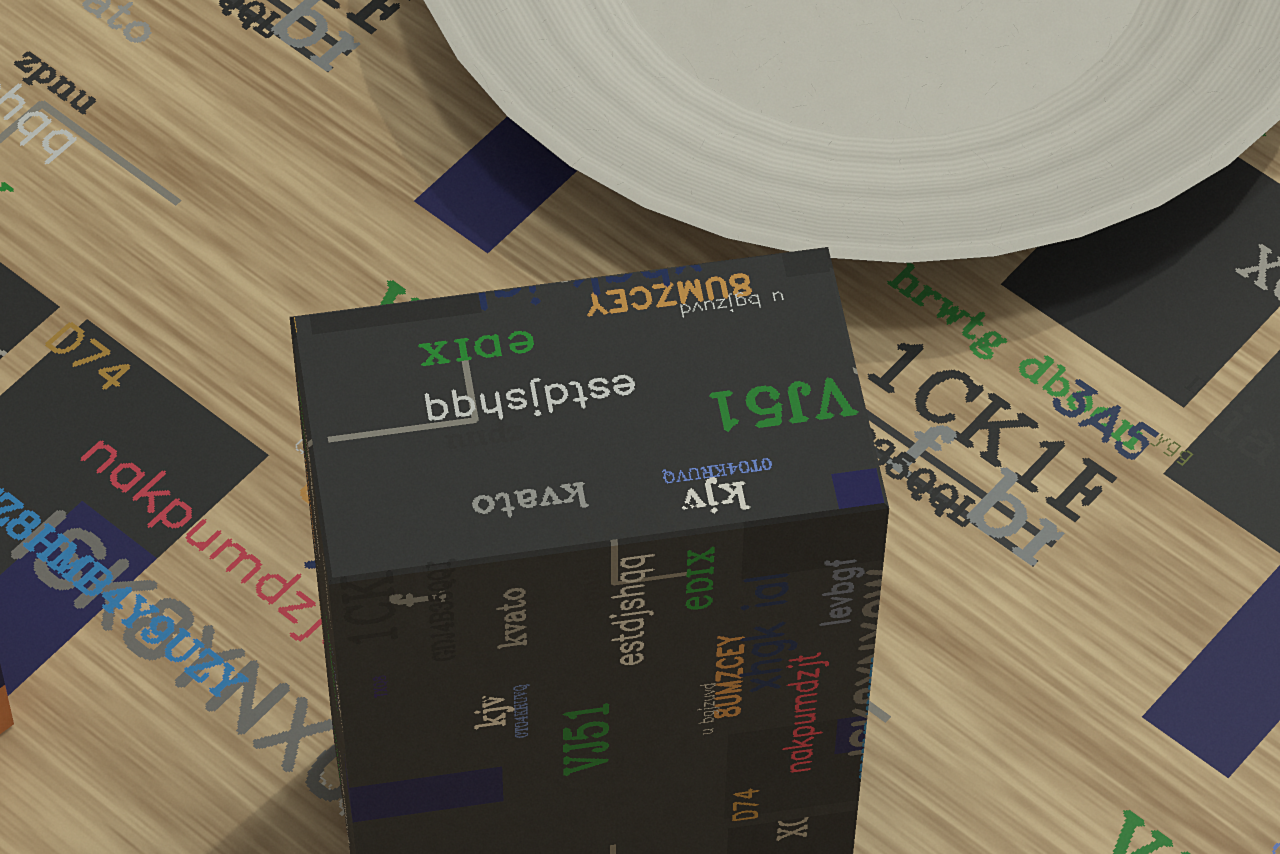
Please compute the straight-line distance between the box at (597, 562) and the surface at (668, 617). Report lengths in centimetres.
2.6
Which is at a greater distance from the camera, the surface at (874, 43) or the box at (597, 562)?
surface at (874, 43)
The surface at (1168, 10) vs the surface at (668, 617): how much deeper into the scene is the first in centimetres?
24.1
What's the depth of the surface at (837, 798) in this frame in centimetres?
85.4
